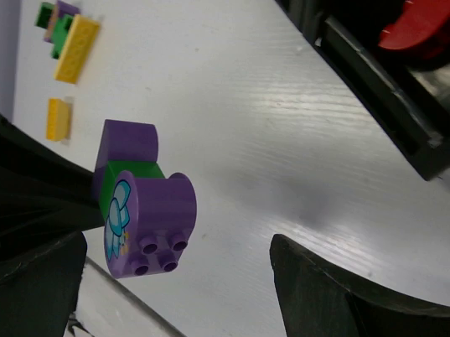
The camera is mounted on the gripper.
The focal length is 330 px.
the green brick at pixel (142, 169) left/right from fingers: left 0.022 meters
TCP approach distance the green brick at pixel (142, 169): 0.052 meters
claw tip to the purple arch brick at pixel (160, 204) distance: 0.018 meters
